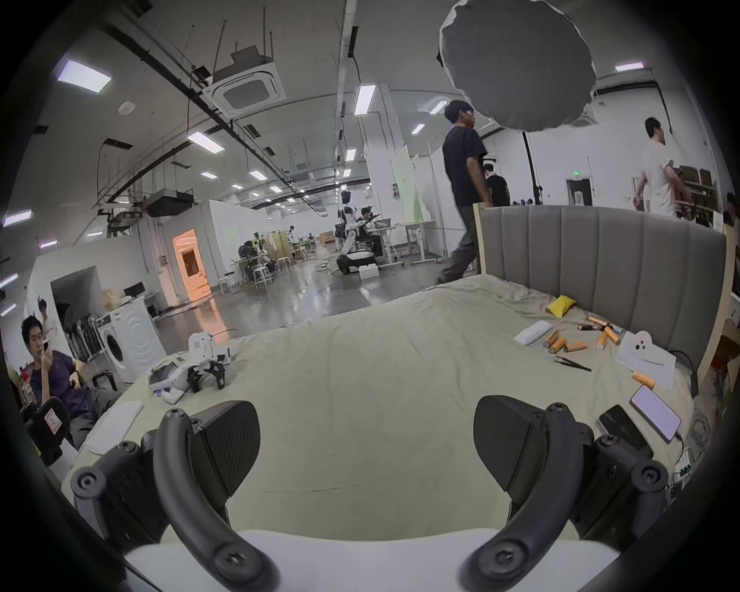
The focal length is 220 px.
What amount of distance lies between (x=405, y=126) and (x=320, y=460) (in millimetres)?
7780

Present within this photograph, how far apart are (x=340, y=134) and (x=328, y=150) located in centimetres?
102.0

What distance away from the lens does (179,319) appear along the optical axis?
388.7 cm

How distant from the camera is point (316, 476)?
0.289 m

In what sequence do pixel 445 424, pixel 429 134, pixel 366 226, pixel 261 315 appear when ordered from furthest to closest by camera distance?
pixel 429 134
pixel 366 226
pixel 261 315
pixel 445 424

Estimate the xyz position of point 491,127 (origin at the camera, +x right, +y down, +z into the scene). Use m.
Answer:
(4.070, -5.673, 5.154)

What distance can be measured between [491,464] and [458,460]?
29.8cm

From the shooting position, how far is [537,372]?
38.9 centimetres

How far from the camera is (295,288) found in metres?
4.013

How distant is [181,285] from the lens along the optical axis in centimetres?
529.5

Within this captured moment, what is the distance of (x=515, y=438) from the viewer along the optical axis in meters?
0.060

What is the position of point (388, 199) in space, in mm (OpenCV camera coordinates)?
(479, -2535, 5366)

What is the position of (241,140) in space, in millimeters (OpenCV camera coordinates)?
(-2944, -3568, 3589)

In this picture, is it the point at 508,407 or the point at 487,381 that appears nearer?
the point at 508,407

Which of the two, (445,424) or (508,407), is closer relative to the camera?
(508,407)

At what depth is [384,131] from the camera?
4884 mm

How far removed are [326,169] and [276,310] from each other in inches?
229.19

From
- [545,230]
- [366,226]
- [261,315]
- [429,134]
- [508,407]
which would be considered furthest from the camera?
[429,134]

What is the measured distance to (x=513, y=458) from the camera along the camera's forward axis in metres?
0.057

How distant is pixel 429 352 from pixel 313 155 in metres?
7.906

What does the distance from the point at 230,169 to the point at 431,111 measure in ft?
21.806

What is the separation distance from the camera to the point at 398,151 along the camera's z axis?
16.589 ft

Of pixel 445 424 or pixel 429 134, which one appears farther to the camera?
pixel 429 134
